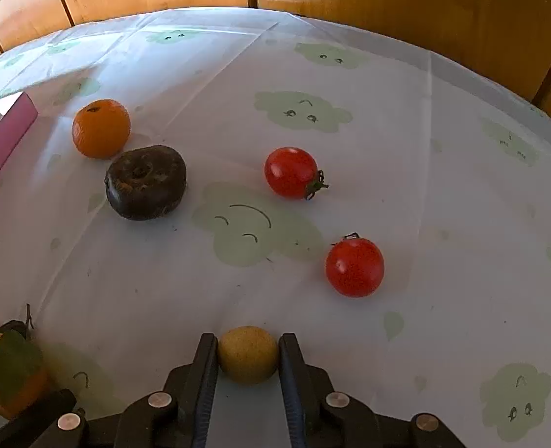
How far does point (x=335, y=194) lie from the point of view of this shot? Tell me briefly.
16 centimeters.

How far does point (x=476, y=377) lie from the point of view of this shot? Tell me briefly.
11 centimeters.

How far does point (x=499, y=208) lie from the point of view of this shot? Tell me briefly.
16 centimeters.

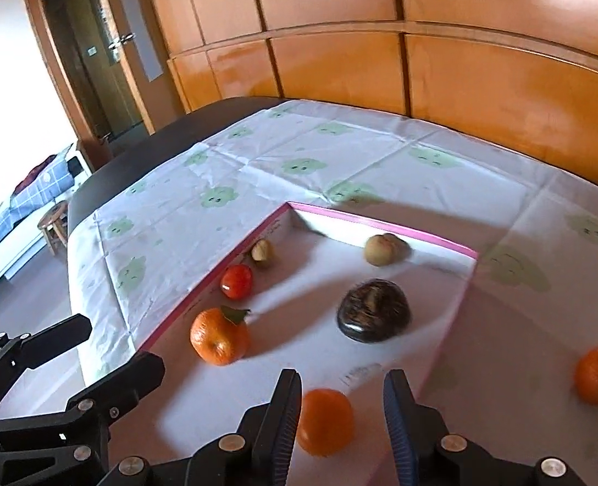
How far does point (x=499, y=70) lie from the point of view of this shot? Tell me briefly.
34 centimeters.

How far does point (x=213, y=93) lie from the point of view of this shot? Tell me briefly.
109 centimeters.

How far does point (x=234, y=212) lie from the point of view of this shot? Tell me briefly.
40 centimeters.

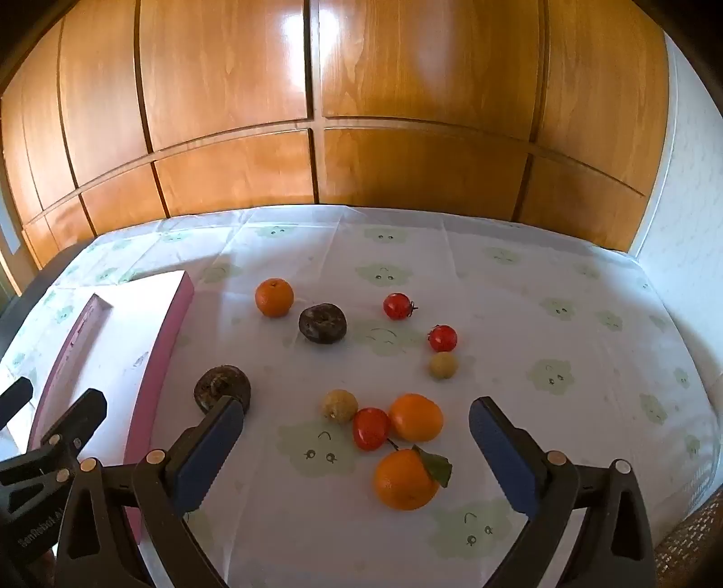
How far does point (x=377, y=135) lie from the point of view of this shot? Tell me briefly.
39 centimeters.

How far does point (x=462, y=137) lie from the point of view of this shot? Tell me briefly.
37 centimeters.

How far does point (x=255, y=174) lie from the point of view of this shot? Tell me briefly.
45 centimeters.

